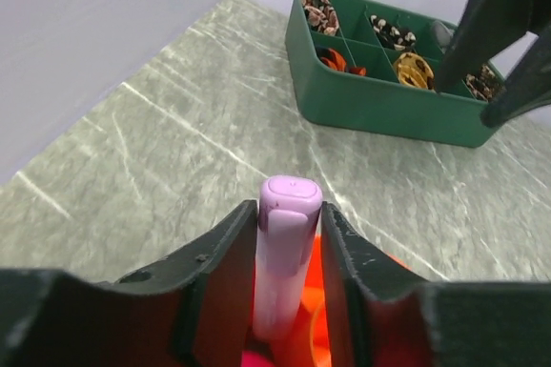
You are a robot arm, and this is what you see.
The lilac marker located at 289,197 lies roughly 1 cm from the fingertips.
